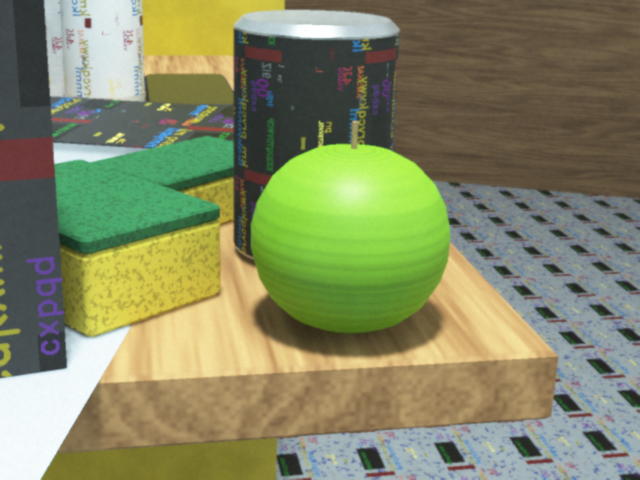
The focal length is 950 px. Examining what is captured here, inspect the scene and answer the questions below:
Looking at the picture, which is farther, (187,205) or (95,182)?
(95,182)

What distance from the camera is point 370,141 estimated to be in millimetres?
414

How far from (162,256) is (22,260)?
6.8 centimetres

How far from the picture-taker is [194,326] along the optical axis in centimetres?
37.1

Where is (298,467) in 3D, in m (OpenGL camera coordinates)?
(-0.040, -0.422, -1.763)

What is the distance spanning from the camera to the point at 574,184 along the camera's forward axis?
358.5 cm

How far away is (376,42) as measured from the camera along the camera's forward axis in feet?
1.313

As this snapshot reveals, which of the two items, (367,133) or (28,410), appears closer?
(28,410)

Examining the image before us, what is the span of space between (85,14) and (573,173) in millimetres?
3082

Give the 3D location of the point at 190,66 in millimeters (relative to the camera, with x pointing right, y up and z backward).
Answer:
(-134, 180, -982)

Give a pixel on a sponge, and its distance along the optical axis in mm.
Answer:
(131, 247), 359 mm

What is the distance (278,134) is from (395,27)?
0.233 feet

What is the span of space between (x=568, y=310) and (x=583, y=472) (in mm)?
794

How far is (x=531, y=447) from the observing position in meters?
1.854

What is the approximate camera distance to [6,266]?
1.027 ft

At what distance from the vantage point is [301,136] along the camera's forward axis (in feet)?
1.324

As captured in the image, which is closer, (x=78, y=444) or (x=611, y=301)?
(x=78, y=444)

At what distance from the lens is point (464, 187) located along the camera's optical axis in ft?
11.894
